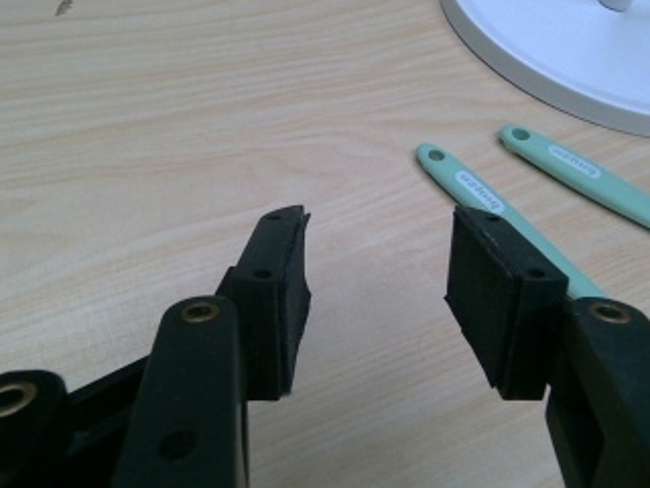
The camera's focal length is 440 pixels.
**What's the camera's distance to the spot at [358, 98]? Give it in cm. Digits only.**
21.0

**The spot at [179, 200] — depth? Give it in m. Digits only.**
0.172

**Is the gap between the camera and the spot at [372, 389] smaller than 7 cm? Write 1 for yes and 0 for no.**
0

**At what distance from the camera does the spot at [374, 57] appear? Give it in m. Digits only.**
0.228

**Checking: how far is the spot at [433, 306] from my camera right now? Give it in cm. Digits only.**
15.6

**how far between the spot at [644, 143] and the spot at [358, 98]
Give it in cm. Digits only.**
14.4

